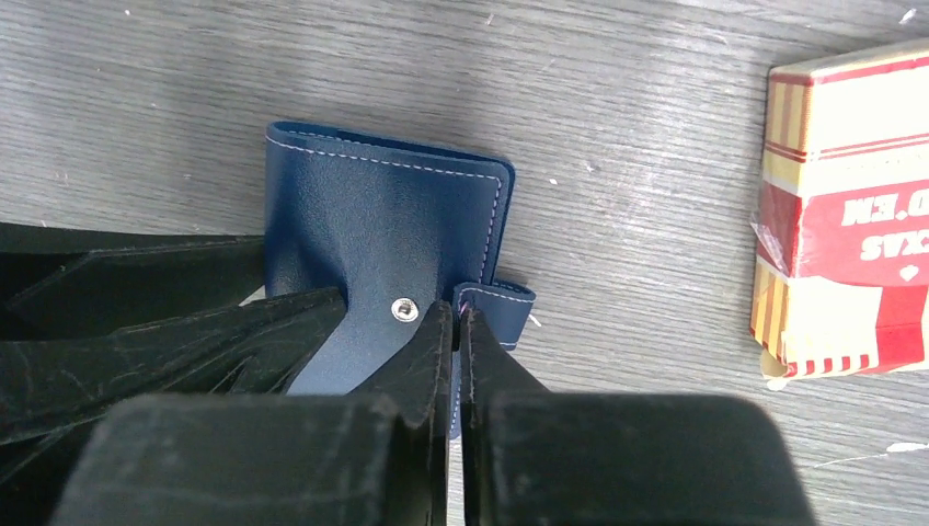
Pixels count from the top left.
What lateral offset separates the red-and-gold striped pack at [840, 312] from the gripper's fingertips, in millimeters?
Right by 116 millimeters.
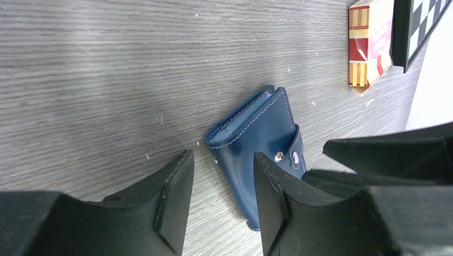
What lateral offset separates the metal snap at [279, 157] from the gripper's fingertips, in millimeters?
Right by 44 millimeters.
